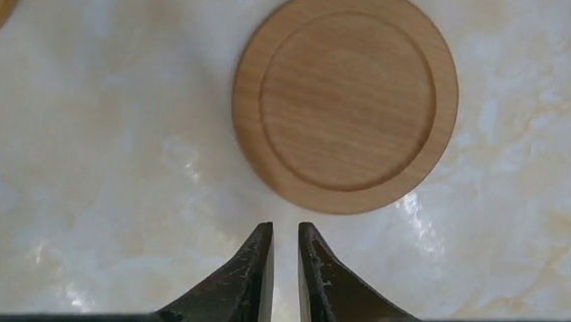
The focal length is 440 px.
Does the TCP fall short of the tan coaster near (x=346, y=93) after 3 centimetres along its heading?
yes
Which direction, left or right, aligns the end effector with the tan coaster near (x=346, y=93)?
right
